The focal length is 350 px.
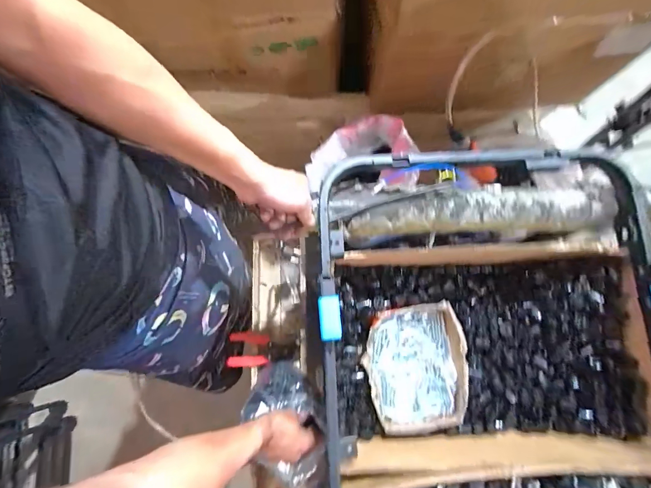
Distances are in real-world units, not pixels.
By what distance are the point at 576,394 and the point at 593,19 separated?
639 mm

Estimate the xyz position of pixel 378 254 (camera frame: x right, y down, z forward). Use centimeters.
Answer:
(8.3, 1.6, 54.6)

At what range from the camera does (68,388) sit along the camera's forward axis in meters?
1.534

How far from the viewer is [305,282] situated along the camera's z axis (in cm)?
84.7

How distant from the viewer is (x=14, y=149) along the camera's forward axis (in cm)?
23.3

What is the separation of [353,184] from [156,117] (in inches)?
11.77

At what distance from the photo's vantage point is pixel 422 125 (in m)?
0.896

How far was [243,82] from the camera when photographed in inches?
30.14

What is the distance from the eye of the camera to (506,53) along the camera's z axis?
0.633 meters

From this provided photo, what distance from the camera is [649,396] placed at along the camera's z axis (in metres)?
0.555

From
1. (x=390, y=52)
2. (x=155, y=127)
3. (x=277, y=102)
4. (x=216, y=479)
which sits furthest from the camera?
(x=277, y=102)

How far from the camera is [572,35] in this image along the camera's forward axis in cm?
61.3

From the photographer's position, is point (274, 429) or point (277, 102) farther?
point (277, 102)

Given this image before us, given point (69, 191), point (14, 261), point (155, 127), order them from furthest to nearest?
point (155, 127) → point (69, 191) → point (14, 261)

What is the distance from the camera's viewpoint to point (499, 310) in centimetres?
65.3

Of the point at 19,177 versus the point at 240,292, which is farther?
the point at 240,292

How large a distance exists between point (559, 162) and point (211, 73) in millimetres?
673

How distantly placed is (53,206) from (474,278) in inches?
24.80

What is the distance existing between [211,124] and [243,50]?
38.1 cm

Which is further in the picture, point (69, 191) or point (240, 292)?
point (240, 292)

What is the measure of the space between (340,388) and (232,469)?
0.201 m

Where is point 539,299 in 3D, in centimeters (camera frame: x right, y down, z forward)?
(38.7, 10.0, 62.7)

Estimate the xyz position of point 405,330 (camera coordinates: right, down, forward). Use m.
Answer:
(0.146, 0.159, 0.635)
